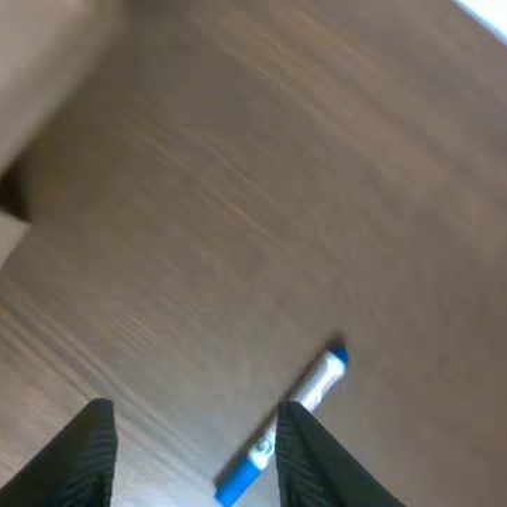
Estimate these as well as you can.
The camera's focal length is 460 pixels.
1. Does the blue pen lie on the left-hand or right-hand side of the gripper?
right
2. How far away along the pointing direction is the blue pen from the gripper fingertips?
190 mm
